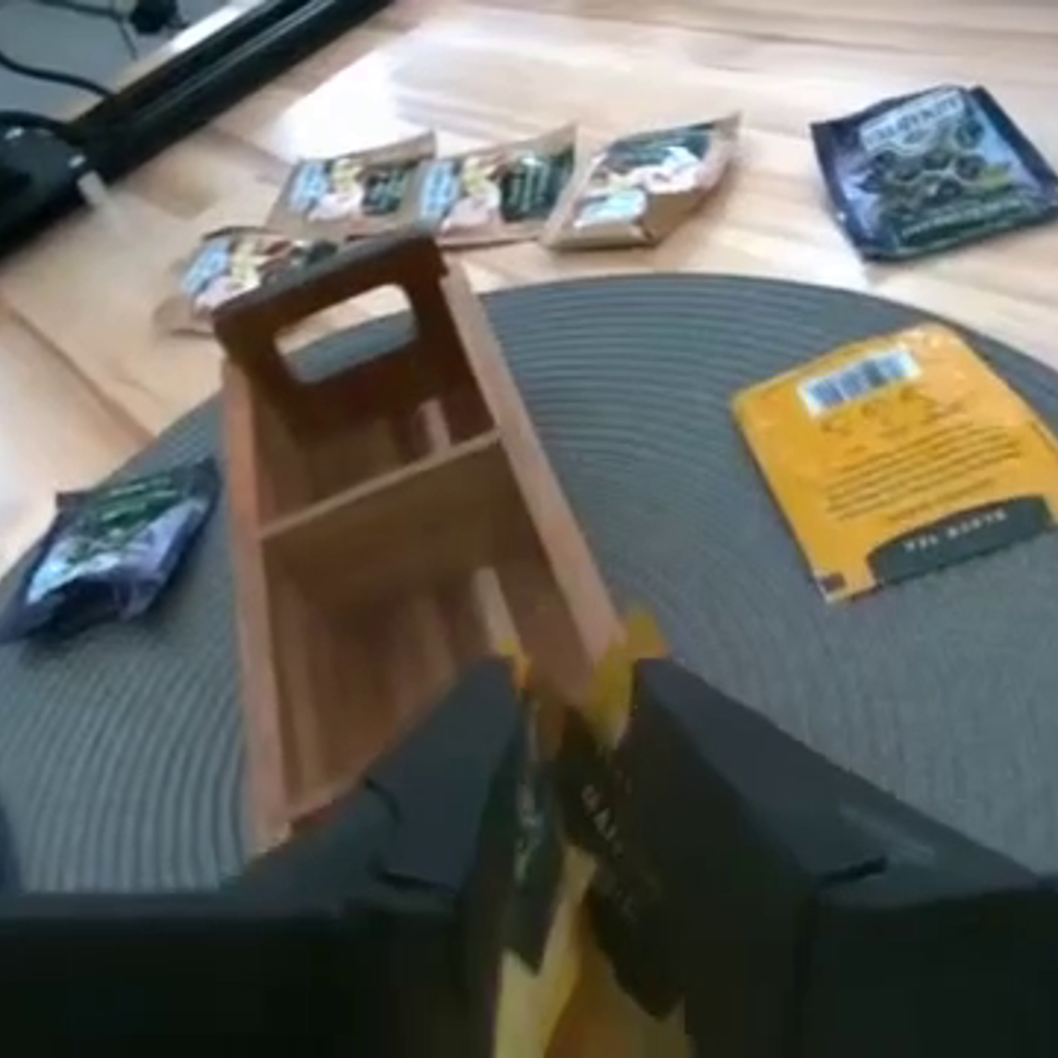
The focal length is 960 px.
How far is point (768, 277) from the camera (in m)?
0.32
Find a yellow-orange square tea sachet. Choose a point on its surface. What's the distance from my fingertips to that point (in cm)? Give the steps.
Where the fingertips would meet: pixel (580, 697), depth ≈ 10.9 cm
Yellow-orange square tea sachet: pixel (918, 468), depth ≈ 23.6 cm
Forward = object depth − fingertip depth = 23.6 − 10.9 = 12.7 cm
Right of the fingertips ≈ 9.6 cm
Down from the fingertips ≈ -3.5 cm
Total distance = √(forward² + right² + down²) = √(12.7² + 9.6² + (-3.5)²) = 16.3 cm
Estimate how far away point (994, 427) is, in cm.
23.5
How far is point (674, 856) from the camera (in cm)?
9.1
